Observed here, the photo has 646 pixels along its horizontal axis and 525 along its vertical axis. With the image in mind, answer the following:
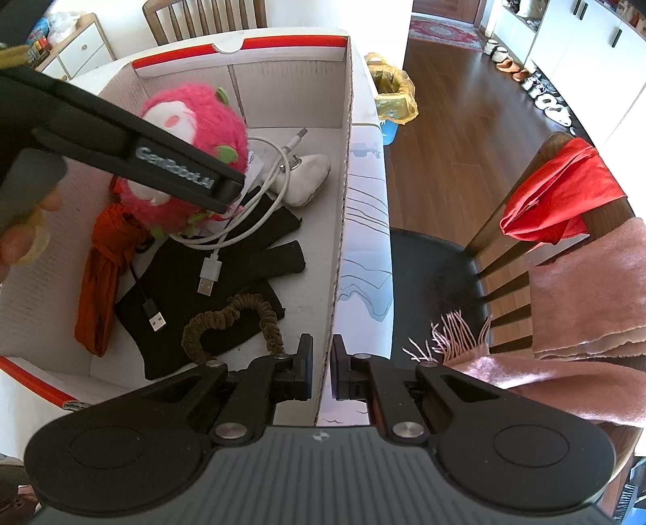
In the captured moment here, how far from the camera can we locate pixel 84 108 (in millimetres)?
68

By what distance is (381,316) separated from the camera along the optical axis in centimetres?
21.2

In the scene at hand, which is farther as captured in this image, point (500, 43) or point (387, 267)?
point (500, 43)

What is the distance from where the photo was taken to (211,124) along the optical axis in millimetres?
152

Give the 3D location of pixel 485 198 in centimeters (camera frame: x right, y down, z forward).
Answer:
(69.2, -30.0, 110.7)

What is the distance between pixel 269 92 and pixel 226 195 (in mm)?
162

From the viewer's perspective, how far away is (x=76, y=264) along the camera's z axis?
0.185 metres

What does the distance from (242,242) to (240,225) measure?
14 millimetres

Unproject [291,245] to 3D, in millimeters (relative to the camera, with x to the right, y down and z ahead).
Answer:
(-22, -18, 225)

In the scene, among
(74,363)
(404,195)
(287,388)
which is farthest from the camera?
(404,195)

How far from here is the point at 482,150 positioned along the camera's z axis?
1.217 meters

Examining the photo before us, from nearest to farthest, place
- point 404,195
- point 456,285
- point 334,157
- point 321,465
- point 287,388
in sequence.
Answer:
point 321,465, point 287,388, point 334,157, point 456,285, point 404,195

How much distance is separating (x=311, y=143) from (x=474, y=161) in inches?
47.85

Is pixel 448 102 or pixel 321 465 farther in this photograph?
pixel 448 102

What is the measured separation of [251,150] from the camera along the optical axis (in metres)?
0.271

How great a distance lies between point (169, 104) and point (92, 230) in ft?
0.441

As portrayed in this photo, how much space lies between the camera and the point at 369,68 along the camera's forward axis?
40.63 inches

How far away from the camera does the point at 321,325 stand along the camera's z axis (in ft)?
0.685

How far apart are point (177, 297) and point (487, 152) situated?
147.4 cm

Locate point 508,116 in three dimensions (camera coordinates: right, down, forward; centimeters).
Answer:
(109.6, -89.5, 134.1)

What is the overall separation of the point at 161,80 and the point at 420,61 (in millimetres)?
1922

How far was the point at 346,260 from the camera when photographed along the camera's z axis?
22.4cm

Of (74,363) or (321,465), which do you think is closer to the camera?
(321,465)
